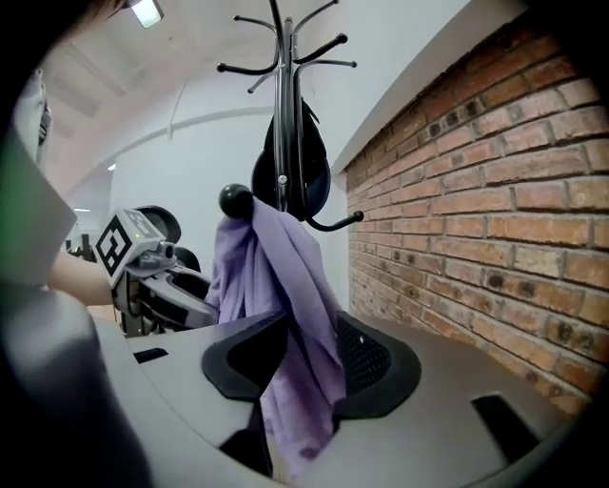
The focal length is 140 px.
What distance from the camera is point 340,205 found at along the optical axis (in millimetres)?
1023

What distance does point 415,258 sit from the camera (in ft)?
1.41

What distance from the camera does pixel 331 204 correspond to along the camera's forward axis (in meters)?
1.02

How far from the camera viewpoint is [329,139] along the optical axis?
79.2cm

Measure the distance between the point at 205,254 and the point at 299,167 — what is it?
4.029 feet

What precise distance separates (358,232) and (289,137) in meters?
0.77

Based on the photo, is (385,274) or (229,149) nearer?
(385,274)

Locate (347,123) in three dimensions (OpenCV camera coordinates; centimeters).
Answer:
(17.8, -53.8, 52.8)

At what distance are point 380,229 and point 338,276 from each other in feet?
1.76

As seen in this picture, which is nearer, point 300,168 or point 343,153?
point 300,168

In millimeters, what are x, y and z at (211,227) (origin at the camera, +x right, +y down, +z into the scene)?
(-793, -125, 1046)

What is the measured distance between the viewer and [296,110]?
0.19m

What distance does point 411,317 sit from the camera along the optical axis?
429 millimetres

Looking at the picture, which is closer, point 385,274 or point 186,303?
point 186,303

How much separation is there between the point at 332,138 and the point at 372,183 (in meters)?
0.38

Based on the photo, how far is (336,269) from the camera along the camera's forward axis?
3.439ft

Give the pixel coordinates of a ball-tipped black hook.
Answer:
(235, 200)

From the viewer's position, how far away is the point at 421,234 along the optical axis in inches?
15.87
